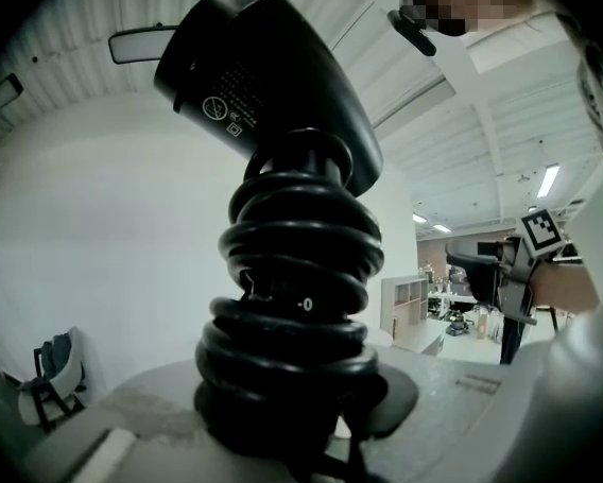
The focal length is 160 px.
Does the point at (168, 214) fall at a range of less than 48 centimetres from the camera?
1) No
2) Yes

1

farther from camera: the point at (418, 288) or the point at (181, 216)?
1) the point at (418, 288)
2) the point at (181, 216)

1

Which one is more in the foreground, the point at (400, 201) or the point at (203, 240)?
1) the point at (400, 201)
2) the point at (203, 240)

2

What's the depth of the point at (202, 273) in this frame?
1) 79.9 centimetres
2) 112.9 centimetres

1

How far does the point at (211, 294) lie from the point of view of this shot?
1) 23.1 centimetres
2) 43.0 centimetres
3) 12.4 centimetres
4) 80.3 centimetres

4

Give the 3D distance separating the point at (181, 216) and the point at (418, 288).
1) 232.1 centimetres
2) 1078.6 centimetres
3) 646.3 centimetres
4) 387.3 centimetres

1

